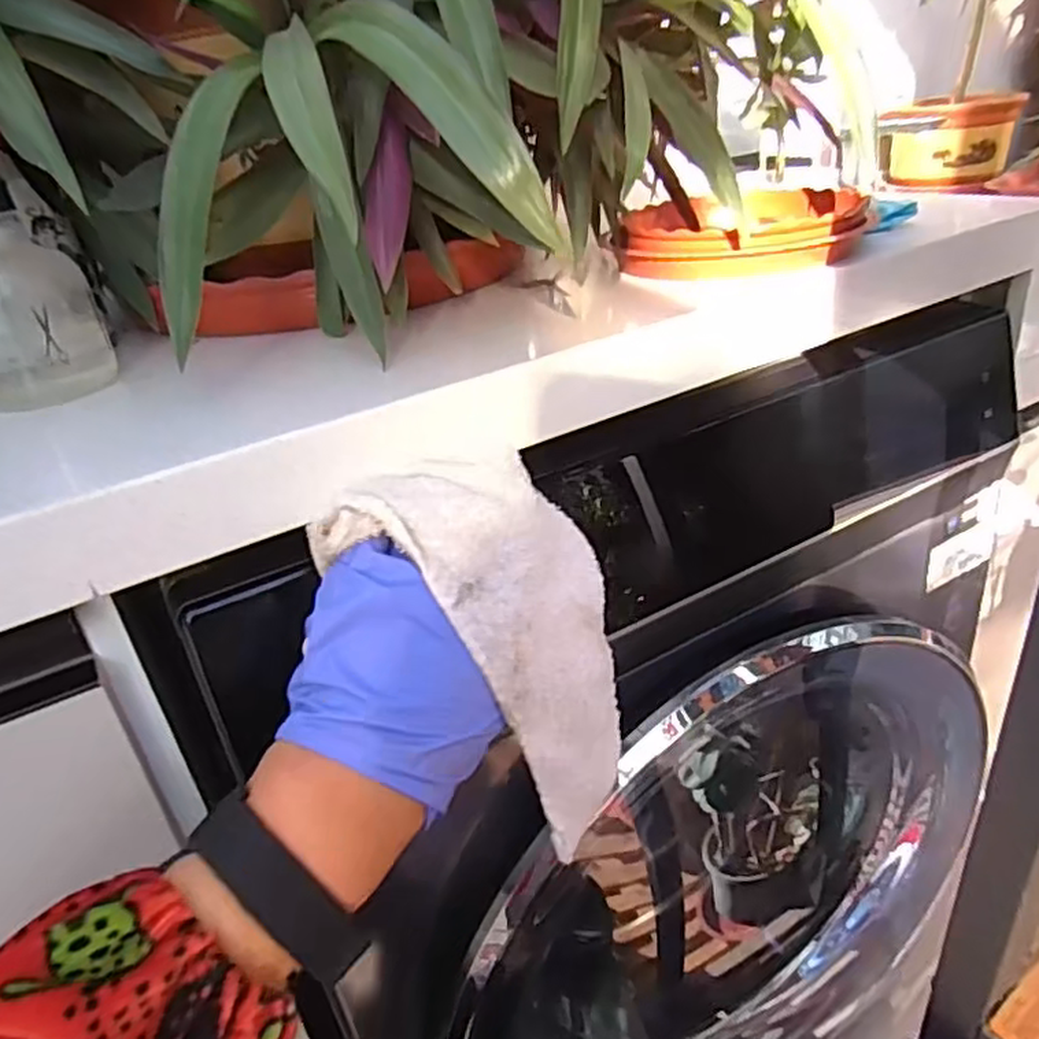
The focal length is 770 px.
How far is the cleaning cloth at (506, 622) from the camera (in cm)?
35.7
